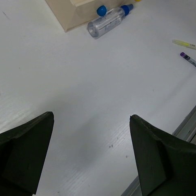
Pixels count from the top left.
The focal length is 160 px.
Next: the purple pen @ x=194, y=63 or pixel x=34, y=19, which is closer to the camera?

pixel x=34, y=19

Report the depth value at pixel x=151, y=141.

approx. 8.9 cm

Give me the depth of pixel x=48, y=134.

approx. 13.9 cm

